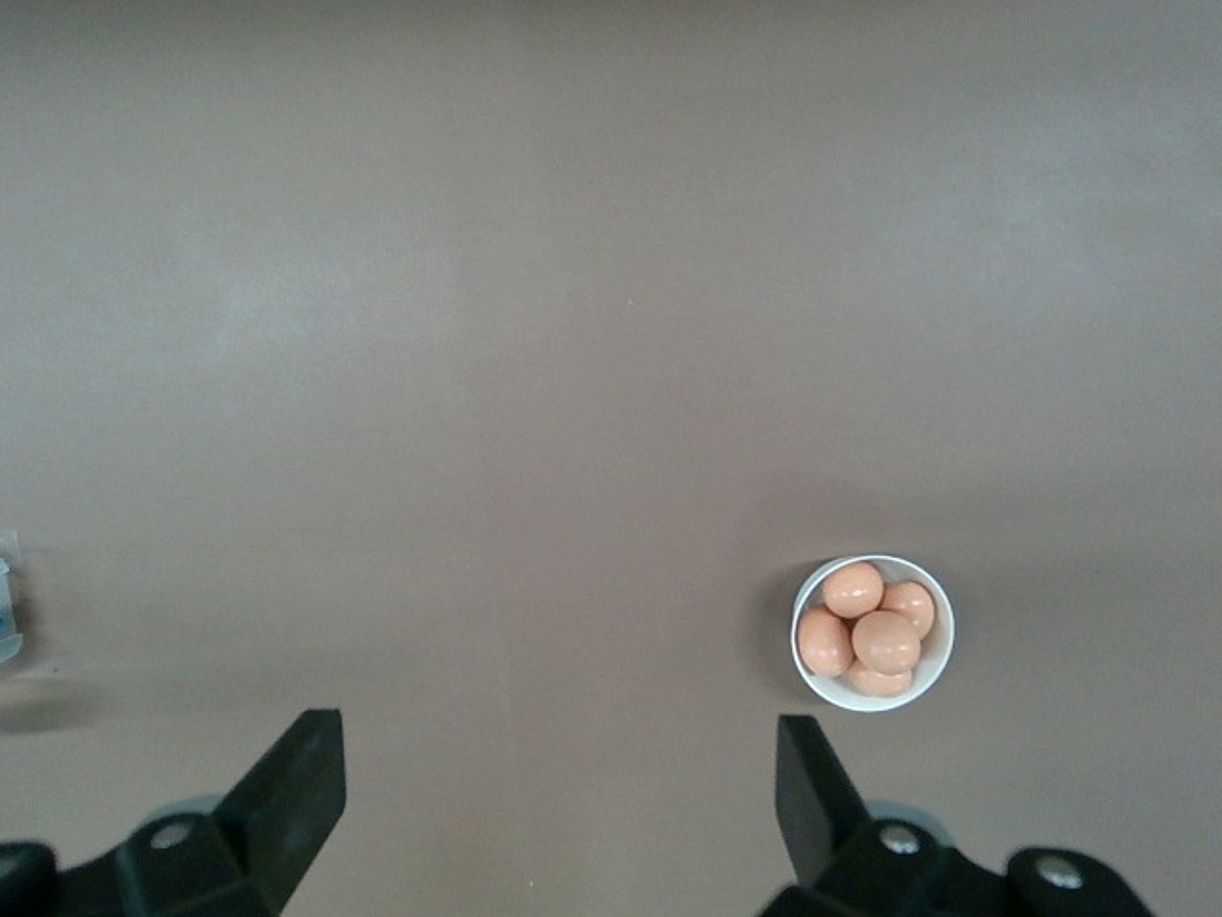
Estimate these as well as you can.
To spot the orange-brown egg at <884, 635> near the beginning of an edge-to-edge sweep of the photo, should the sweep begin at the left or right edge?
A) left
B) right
B
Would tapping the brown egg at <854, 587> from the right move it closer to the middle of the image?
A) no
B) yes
B
